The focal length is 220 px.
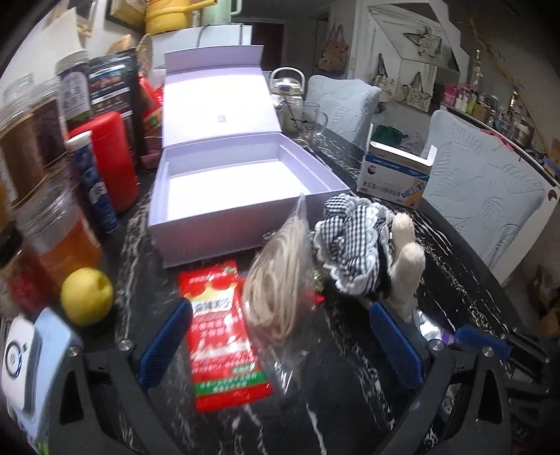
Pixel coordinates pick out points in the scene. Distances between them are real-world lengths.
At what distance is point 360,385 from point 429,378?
11.7 cm

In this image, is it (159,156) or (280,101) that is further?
(280,101)

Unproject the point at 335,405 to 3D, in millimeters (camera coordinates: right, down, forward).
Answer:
(44, 129, 123)

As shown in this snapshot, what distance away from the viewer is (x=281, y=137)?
1.243ft

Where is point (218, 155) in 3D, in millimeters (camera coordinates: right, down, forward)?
(-110, -148, 362)

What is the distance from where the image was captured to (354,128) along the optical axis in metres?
0.586

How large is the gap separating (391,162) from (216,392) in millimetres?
366

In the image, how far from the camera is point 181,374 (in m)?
0.133

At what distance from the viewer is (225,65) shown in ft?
1.212

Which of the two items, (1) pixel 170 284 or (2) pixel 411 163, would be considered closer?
(1) pixel 170 284

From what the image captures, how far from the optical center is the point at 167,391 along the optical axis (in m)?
0.120

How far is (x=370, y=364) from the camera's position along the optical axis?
148 millimetres

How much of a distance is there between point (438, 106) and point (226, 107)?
2.718 metres

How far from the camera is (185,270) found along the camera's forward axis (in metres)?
0.209

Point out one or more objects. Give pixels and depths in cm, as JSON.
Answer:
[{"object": "open box", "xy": [242, 196], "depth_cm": 30.8}, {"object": "tabletop", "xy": [454, 273], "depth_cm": 22.4}]

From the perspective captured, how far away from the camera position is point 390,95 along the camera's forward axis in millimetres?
1659

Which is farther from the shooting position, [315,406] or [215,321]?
[215,321]

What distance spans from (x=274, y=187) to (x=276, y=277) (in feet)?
0.744
